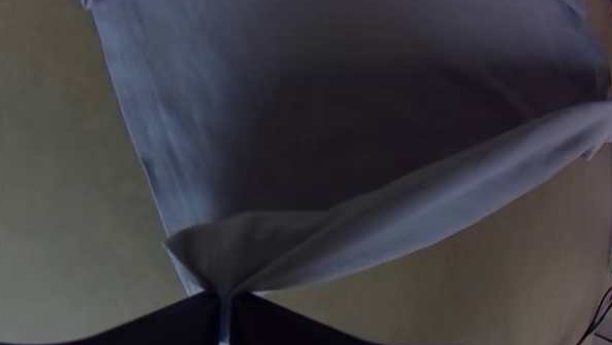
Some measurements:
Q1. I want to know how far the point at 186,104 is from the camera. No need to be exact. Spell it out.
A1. Eighteen centimetres.

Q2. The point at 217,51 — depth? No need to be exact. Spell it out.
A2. Nineteen centimetres.

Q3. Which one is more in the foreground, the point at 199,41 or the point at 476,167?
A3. The point at 199,41.

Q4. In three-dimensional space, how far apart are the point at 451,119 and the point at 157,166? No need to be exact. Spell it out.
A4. Twenty centimetres.

